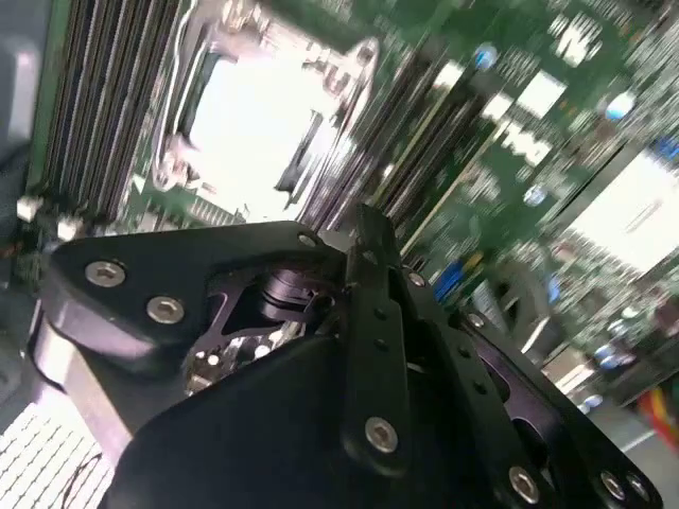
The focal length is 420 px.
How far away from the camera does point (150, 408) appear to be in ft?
0.214

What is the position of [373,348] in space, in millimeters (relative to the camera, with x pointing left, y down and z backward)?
(-7, 19, -82)

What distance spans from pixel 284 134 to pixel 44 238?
153 millimetres

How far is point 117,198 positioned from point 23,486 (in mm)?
133

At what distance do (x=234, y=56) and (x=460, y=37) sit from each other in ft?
0.287

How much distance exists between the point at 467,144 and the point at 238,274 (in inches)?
4.85

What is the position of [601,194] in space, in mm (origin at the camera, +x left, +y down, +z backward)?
(-111, -24, -175)

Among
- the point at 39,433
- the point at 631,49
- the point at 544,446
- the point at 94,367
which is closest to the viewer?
the point at 94,367

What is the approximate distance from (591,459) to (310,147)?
14.5 cm

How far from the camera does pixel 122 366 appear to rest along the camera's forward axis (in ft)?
0.222

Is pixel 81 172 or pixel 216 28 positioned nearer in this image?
pixel 216 28

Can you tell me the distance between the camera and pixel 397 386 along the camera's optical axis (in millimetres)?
74

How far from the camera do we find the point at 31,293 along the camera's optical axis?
24.9 centimetres

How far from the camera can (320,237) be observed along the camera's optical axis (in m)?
0.137

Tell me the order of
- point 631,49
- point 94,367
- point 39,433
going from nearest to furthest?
point 94,367 → point 631,49 → point 39,433

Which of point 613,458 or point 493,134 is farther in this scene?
point 493,134

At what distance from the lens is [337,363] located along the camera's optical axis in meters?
0.079

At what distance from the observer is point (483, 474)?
6.4 centimetres

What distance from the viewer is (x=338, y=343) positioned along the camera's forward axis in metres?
0.087

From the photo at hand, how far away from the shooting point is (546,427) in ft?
0.309

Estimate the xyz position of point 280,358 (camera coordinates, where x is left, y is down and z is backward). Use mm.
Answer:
(11, 20, -79)

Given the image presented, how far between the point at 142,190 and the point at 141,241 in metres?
0.136

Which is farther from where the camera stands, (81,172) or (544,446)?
(81,172)
